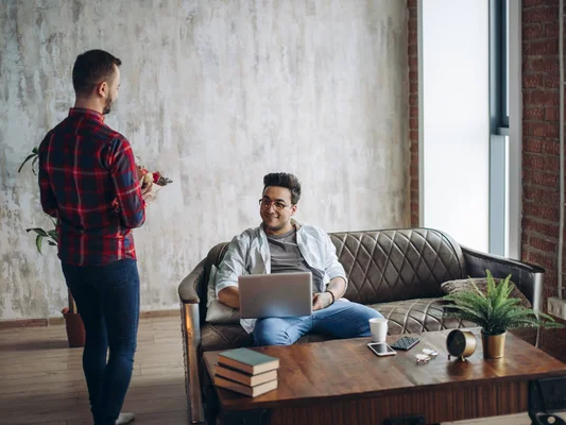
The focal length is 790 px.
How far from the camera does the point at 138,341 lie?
5.07 meters

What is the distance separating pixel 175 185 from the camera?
557cm

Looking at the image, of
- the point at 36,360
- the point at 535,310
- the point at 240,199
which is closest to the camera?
the point at 535,310

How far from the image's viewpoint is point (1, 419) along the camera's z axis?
12.5 ft

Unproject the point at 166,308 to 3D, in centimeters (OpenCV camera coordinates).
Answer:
(-84, 69, 568)

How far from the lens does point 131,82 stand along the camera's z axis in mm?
5412

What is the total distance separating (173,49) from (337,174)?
148 cm

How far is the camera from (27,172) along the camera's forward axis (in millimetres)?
5338

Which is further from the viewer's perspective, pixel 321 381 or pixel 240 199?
pixel 240 199

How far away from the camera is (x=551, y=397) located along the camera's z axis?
2852 millimetres

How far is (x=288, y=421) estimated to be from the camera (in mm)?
2666

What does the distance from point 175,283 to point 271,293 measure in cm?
234

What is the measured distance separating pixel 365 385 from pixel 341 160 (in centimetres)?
322

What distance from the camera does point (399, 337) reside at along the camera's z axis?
328cm

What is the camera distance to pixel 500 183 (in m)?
5.60

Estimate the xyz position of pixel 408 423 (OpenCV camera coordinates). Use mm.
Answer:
(436, 733, 2753)

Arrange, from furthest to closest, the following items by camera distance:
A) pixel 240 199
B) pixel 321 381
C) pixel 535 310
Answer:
pixel 240 199, pixel 535 310, pixel 321 381

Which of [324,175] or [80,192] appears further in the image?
[324,175]

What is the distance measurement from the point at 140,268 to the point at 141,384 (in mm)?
1466

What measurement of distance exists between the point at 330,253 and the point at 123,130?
6.84 feet

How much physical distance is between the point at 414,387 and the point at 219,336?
117 centimetres

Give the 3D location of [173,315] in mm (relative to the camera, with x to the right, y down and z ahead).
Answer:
(-786, 737, 5672)

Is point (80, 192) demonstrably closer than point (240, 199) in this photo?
Yes
